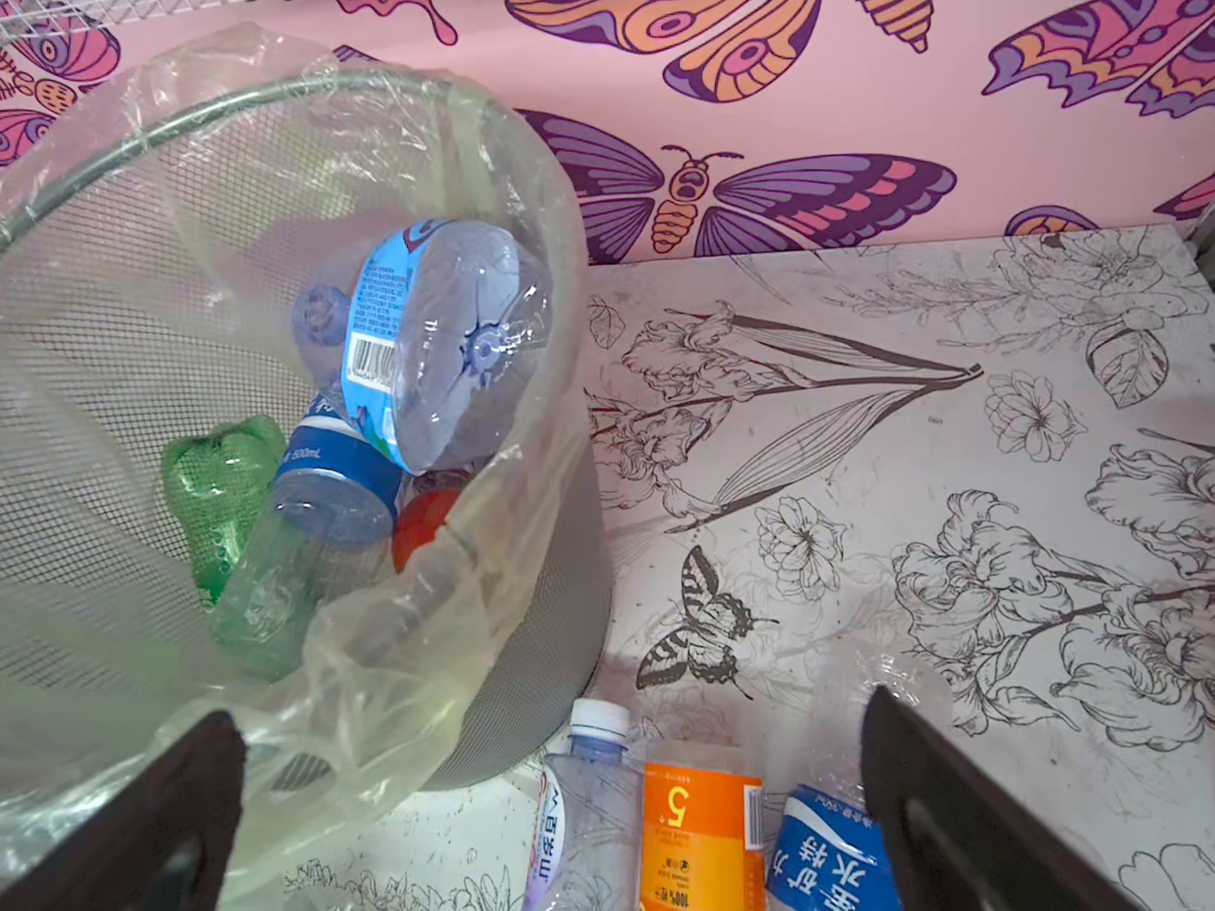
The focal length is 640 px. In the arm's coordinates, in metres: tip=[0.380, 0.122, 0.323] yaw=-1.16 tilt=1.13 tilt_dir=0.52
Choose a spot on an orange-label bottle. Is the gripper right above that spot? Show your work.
Orange-label bottle: pixel (702, 908)
Going straight down, the gripper lands at: (676, 855)
Offset right in the image ≈ 0.010 m
Offset up in the image ≈ -0.017 m
Image right, in the arm's axes = (cos(yaw), sin(yaw)) = (cos(-1.16), sin(-1.16)) = (0.399, -0.917)
Image up, in the arm's axes = (-sin(yaw), cos(yaw)) = (0.917, 0.399)
Move = offset right × image right + offset up × image up = 0.010 × (0.399, -0.917) + (-0.017) × (0.917, 0.399) = (-0.012, -0.016) m
New position = tip + move = (0.380, 0.122) + (-0.012, -0.016) = (0.368, 0.106) m
Length of the move = √((-0.012)² + (-0.016)²) = 0.02000 m
Lined up (within 0.02 m)? 0.02000 ≥ 0.02, so no
